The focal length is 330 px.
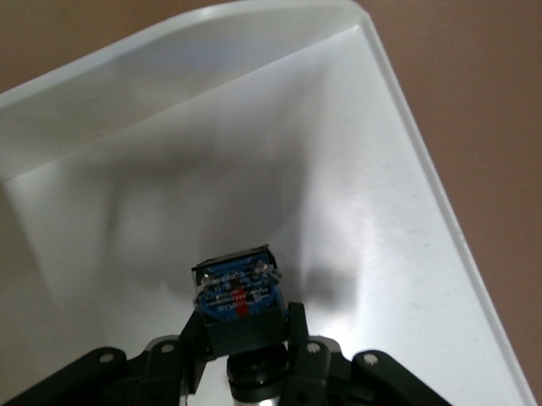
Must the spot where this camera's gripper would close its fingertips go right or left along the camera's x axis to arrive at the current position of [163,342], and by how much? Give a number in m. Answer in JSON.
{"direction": "left", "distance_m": 0.029}

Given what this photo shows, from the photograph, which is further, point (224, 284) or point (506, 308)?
point (506, 308)

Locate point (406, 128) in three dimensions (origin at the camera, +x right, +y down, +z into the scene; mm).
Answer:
(72, -41, 176)

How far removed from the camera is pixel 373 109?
0.580 feet

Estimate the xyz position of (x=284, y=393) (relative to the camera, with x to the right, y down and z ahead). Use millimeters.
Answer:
(3, 51, 88)

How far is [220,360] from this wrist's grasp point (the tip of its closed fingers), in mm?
31

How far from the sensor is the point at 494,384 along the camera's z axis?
18.0 centimetres

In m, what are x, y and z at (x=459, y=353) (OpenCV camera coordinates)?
(0.103, 0.083, 0.180)

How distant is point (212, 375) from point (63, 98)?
14.9 centimetres

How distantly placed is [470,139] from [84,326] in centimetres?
24.2

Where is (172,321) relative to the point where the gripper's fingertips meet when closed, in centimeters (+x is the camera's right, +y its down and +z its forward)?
(-4.5, 0.5, 1.7)

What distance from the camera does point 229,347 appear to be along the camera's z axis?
0.134 meters

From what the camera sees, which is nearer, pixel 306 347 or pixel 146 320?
pixel 306 347

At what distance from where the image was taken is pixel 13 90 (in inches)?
3.92

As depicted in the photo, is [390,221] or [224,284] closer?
[224,284]

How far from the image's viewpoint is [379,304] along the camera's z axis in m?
0.180

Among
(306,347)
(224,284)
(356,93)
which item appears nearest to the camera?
(306,347)

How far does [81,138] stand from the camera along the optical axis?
0.161 metres

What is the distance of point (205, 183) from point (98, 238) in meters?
0.067

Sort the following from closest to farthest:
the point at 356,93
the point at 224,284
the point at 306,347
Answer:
1. the point at 306,347
2. the point at 224,284
3. the point at 356,93

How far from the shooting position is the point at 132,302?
7.15 inches

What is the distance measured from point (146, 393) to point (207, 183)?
0.111 metres

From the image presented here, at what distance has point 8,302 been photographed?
18.3 cm

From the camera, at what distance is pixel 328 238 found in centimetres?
17.9

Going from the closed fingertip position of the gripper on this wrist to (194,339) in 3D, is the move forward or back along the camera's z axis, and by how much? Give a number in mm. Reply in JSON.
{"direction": "back", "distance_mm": 37}

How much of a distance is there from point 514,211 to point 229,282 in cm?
16.5

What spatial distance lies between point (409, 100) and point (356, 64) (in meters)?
0.036
